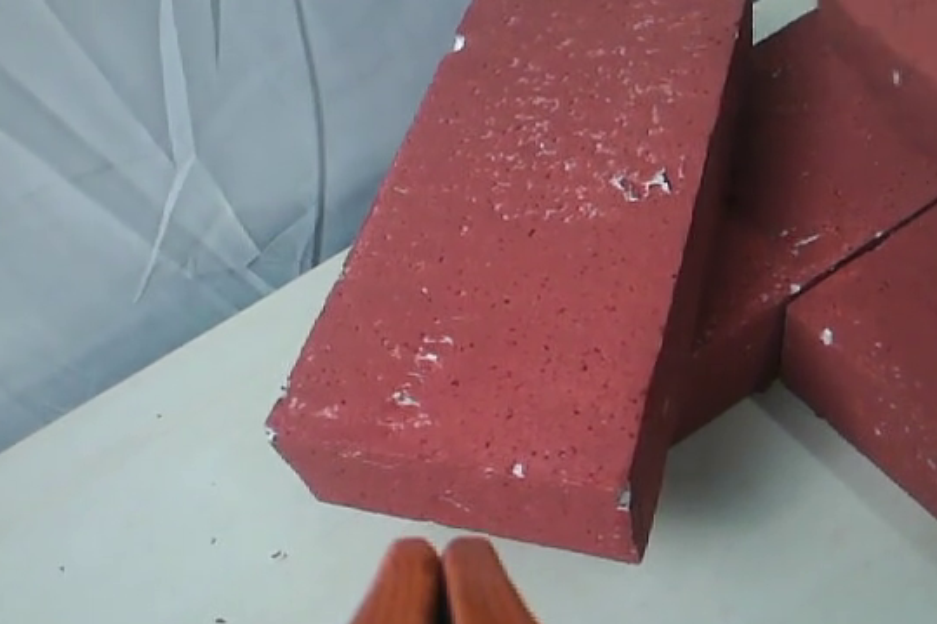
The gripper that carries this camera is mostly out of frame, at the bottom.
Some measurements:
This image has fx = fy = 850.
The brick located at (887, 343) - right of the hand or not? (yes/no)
yes
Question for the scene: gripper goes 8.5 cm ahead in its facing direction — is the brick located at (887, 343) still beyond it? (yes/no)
yes
